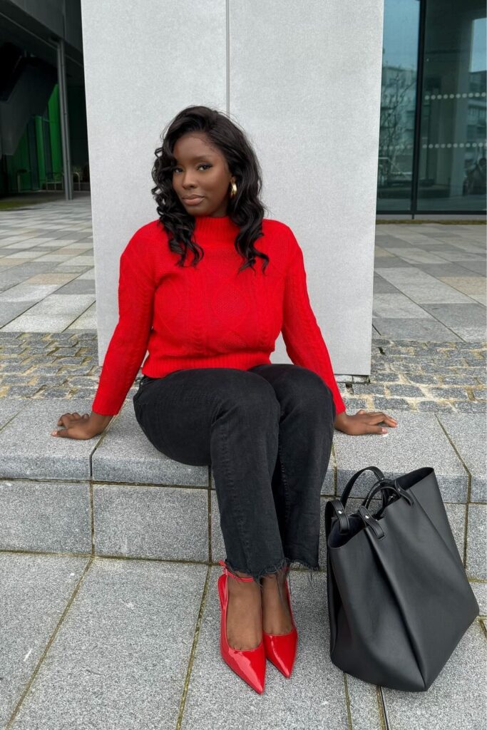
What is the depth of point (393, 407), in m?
3.23
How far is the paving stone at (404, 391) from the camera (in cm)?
343.9
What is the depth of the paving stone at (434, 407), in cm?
318.8
